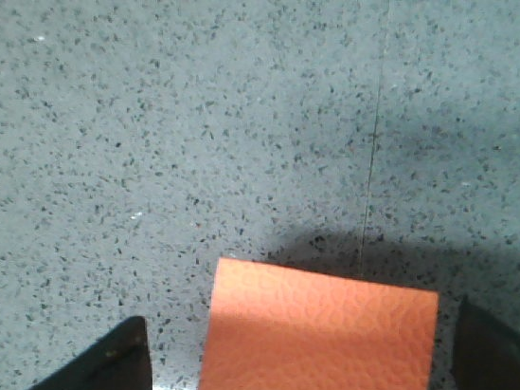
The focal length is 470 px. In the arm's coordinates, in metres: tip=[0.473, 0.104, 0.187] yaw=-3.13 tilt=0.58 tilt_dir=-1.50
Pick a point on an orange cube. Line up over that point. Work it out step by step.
Orange cube: at (315, 364)
Spot straight below the gripper: (306, 343)
Error right in the picture ≈ 0.002 m
Error up in the picture ≈ -0.005 m
Picture right, in the arm's axes = (cos(yaw), sin(yaw)) = (cos(-3.13), sin(-3.13)) = (-1.000, -0.012)
Picture up, in the arm's axes = (-sin(yaw), cos(yaw)) = (0.012, -1.000)
Move = error right × picture right + error up × picture up = 0.002 × (-1.000, -0.012) + (-0.005) × (0.012, -1.000) = (-0.002, 0.005) m
Target = tip + move = (0.473, 0.104) + (-0.002, 0.005) = (0.471, 0.109) m
Distance to move = √((-0.002)² + 0.005²) = 0.005 m
Lined up before moving (within 0.02 m)? 0.005 < 0.02, so yes
